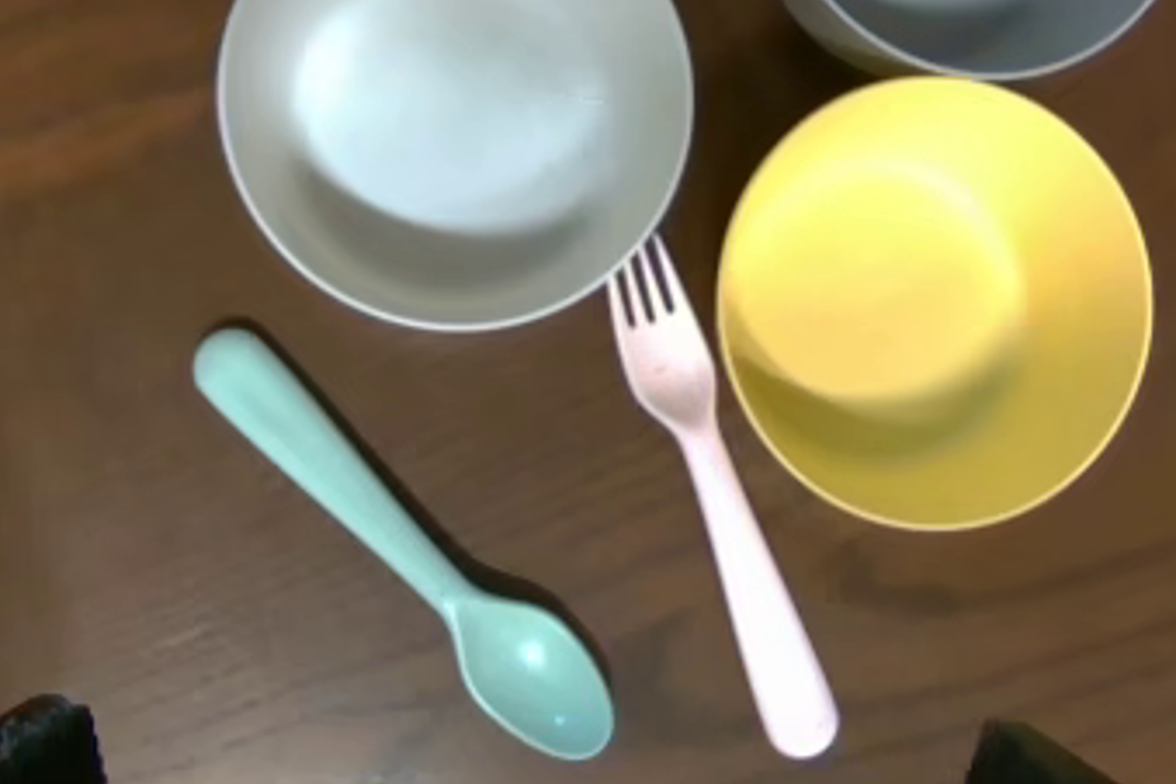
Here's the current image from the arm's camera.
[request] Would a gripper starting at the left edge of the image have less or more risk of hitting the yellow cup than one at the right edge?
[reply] less
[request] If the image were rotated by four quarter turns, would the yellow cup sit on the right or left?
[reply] right
